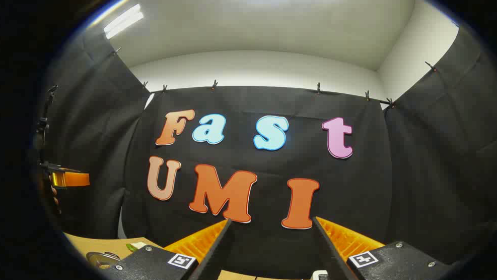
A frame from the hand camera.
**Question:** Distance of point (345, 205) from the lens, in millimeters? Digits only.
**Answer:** 644

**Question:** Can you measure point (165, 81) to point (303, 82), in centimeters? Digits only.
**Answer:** 236.4

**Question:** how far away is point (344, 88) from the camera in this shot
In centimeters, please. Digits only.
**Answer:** 199.9

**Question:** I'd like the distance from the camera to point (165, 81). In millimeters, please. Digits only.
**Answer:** 2514

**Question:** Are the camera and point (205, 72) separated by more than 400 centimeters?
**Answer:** no

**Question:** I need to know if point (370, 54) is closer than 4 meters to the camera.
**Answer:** yes

